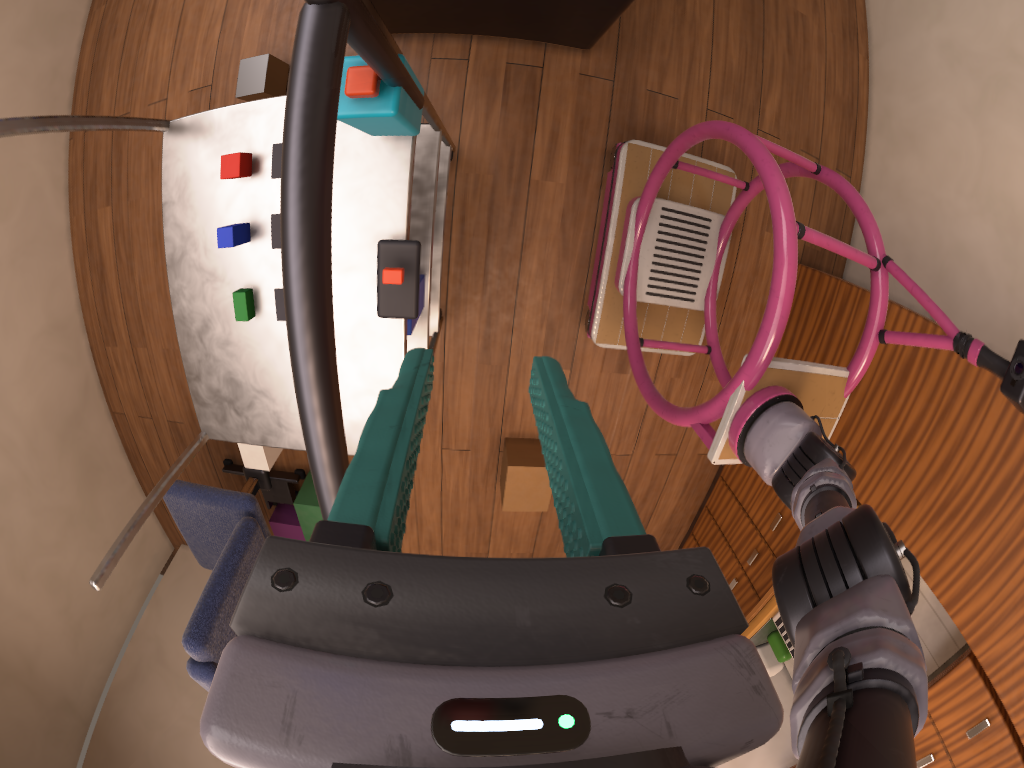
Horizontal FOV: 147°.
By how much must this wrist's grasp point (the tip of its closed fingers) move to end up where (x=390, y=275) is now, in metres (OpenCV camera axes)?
(-0.166, -0.154, 0.388)

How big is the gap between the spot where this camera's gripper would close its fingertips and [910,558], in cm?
34.0

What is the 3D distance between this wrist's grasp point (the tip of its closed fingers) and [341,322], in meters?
0.573

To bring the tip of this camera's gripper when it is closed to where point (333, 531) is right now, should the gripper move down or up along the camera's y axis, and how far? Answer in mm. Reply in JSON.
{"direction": "down", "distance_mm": 34}

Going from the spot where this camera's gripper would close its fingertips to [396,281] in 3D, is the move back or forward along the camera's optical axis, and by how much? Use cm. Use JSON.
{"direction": "forward", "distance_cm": 39.3}

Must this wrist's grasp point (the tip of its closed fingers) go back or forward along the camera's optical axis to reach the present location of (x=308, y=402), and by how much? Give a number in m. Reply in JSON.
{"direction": "forward", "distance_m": 0.085}

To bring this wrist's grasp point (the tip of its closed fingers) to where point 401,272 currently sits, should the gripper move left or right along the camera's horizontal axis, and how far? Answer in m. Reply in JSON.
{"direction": "left", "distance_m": 0.149}

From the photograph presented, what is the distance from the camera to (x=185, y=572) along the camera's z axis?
2002 mm

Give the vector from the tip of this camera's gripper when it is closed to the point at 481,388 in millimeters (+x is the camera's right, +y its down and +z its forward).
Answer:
(-123, 26, 1602)

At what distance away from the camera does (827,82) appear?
3.701ft

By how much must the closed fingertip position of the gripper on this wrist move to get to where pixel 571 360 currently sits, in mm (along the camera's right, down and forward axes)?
(274, -97, 1572)

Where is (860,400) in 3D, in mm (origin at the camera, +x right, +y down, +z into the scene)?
(1338, 63, 1124)

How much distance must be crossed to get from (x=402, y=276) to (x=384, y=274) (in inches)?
1.07

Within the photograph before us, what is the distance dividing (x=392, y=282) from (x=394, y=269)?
0.064ft

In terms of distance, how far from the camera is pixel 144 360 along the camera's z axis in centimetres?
153.3

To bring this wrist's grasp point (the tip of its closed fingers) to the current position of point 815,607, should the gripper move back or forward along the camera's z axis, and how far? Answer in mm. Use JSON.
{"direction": "forward", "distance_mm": 24}

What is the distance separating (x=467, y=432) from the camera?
1.872 metres

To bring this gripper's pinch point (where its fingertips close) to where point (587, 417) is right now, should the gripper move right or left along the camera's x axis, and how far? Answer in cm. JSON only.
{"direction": "right", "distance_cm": 3.6}

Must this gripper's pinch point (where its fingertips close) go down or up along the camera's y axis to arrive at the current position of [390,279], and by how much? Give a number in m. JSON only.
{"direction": "up", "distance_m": 0.148}
